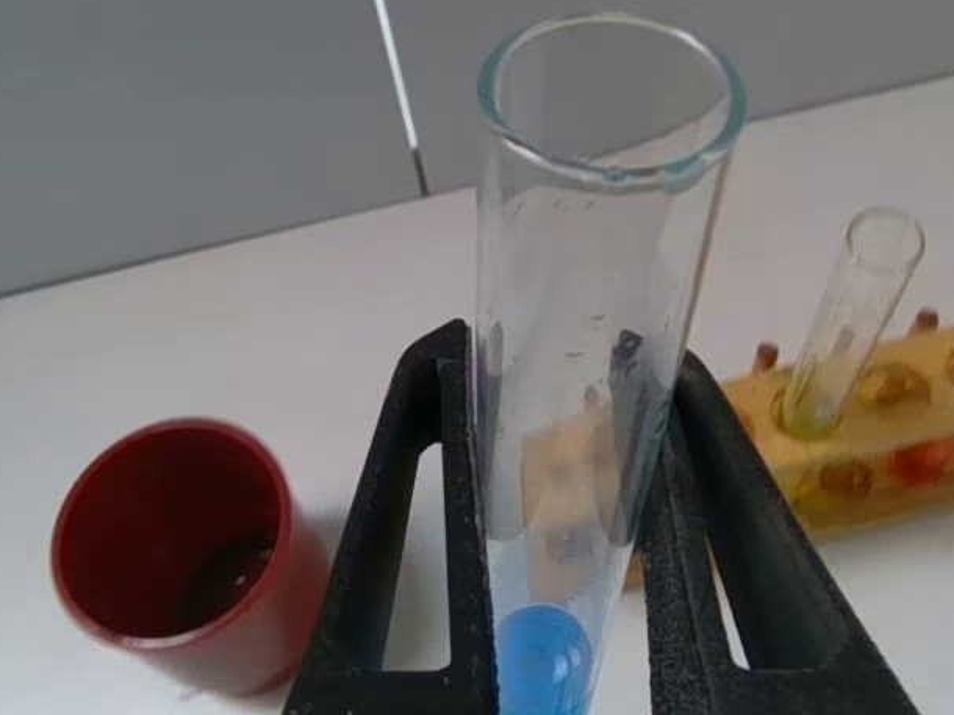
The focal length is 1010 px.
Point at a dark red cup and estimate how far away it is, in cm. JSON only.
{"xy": [188, 548], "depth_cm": 40.1}
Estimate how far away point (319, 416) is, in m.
0.45
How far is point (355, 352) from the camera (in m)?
0.47
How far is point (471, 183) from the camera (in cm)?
50.8
